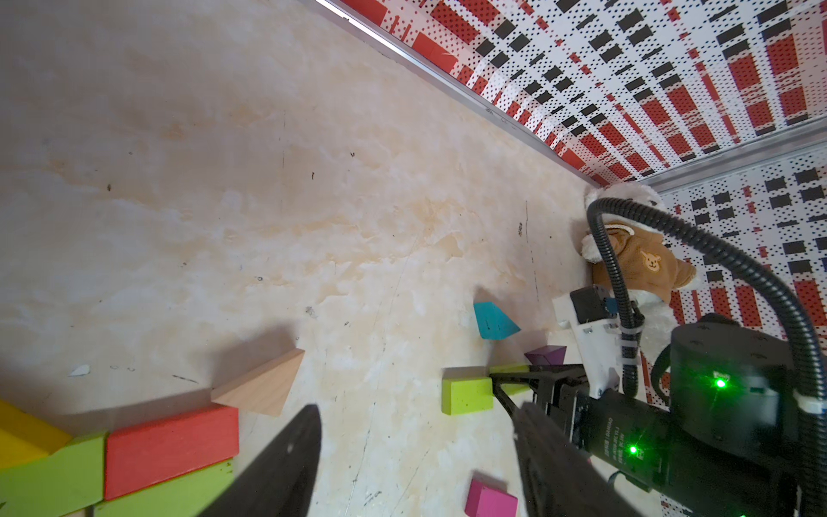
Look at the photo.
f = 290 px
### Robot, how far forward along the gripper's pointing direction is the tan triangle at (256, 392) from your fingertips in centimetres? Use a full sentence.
To be level with the tan triangle at (256, 392), the gripper must still advance 6.4 cm.

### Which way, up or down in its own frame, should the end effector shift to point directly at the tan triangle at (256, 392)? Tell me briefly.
It's down in the gripper's frame.

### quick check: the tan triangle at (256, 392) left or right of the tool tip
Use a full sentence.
With respect to the fingers, the tan triangle at (256, 392) is located on the left.

